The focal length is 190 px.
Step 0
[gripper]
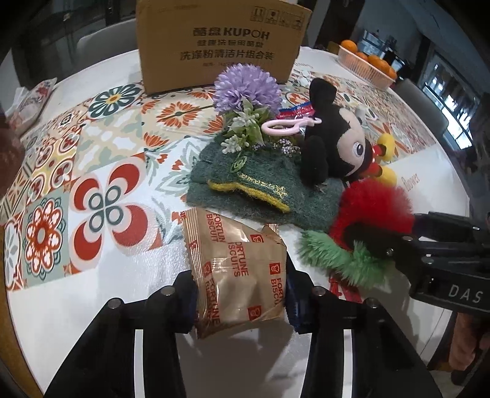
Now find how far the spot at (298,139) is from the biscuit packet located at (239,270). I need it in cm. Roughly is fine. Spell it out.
Ten centimetres
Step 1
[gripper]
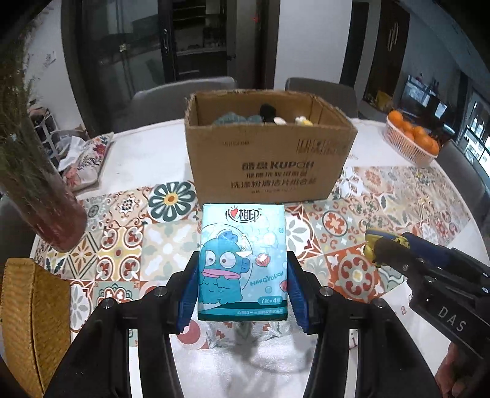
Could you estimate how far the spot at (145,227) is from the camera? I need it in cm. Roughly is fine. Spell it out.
Twenty-nine centimetres
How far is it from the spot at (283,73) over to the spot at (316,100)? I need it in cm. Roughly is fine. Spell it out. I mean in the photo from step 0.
Nineteen centimetres
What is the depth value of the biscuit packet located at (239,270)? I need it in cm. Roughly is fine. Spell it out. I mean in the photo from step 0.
Eight centimetres
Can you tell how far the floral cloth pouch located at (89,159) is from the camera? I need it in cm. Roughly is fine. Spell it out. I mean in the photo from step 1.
Thirty-four centimetres
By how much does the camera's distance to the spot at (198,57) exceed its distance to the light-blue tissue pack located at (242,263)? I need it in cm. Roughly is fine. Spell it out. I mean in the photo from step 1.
Two hundred thirteen centimetres
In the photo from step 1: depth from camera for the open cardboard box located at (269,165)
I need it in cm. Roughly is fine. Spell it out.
Twenty-five centimetres
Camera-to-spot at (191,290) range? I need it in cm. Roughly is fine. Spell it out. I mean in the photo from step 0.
Eight centimetres
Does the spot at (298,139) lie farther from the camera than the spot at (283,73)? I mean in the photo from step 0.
No
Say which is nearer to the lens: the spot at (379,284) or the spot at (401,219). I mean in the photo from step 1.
The spot at (379,284)
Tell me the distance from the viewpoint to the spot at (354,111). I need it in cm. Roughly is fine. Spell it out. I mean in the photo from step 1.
Sixty-five centimetres
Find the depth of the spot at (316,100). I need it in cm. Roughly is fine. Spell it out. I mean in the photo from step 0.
Twelve centimetres
